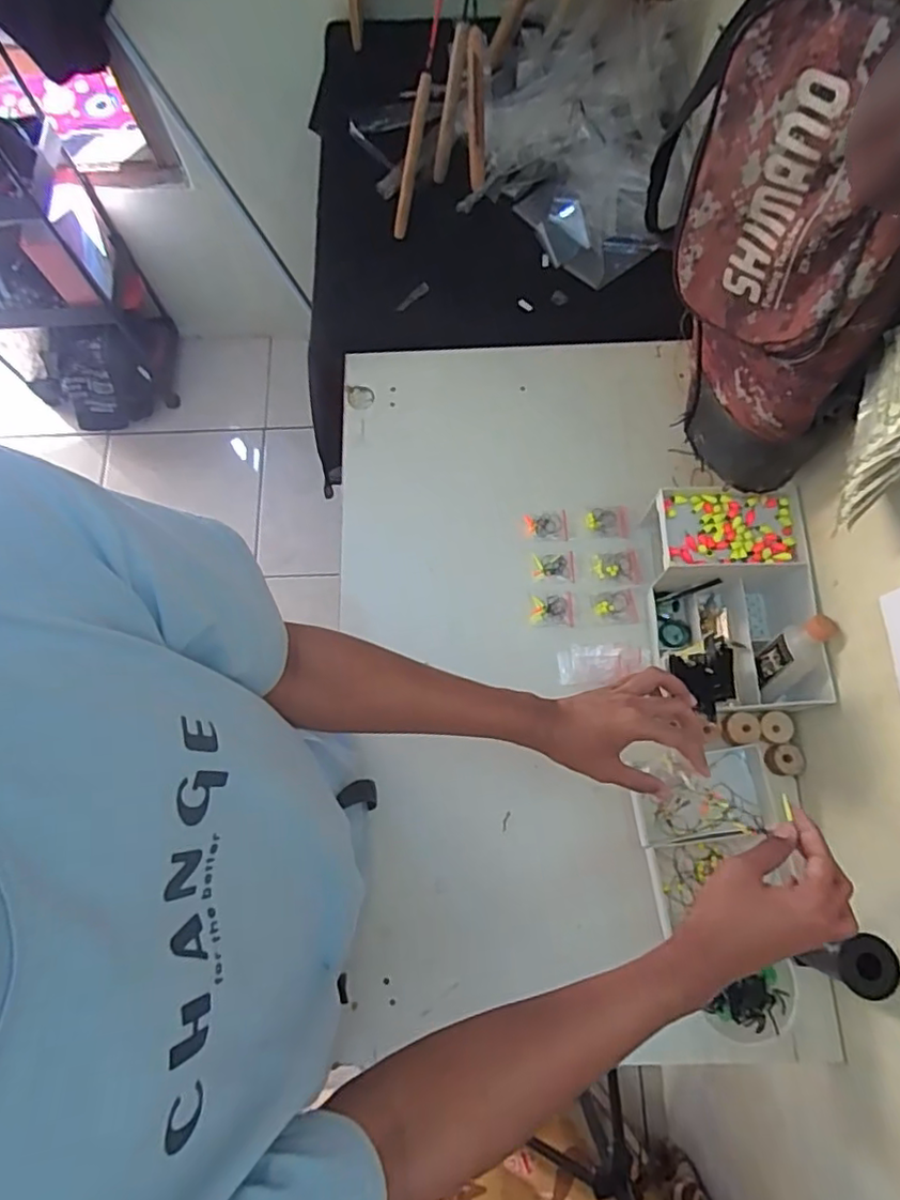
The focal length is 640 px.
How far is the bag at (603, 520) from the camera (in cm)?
77.1
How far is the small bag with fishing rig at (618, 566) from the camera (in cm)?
74.1
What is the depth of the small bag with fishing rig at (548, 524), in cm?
75.9
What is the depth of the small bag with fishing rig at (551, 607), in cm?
73.0
